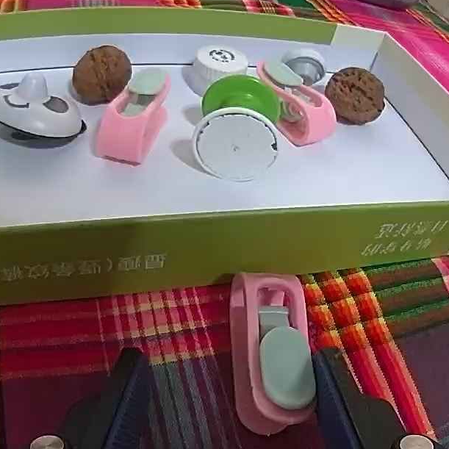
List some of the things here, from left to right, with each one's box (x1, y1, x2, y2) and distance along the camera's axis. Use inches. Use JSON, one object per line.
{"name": "pink clip", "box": [96, 71, 170, 164], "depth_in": 6.5}
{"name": "white round cap", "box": [193, 45, 248, 95], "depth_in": 8.1}
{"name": "white round cap", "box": [193, 107, 279, 182], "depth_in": 6.6}
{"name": "green round lid", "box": [201, 74, 280, 123], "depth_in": 7.0}
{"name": "pink clip", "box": [230, 273, 314, 436], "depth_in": 4.3}
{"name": "pink clip", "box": [258, 62, 337, 146], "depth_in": 7.6}

